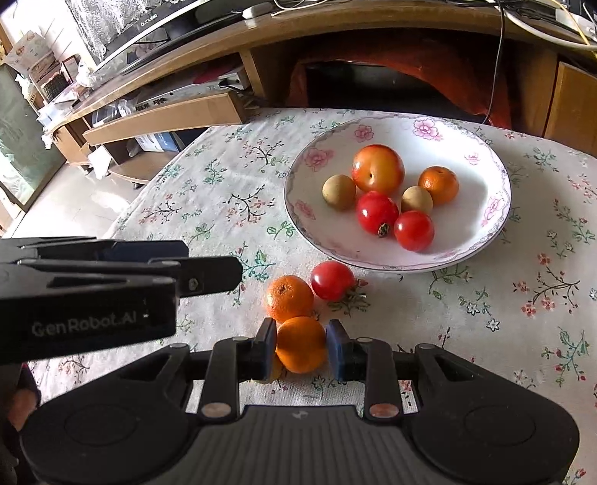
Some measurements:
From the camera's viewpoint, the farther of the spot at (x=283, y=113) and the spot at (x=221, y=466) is the spot at (x=283, y=113).
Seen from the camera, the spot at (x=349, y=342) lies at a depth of 10.2 cm.
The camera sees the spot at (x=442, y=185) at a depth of 19.4 cm.
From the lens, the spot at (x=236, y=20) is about 46.9 cm away.
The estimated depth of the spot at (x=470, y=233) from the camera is 17.7 cm.
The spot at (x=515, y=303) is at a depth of 15.1 cm.
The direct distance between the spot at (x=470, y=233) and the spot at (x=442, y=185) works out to 4.3 cm.
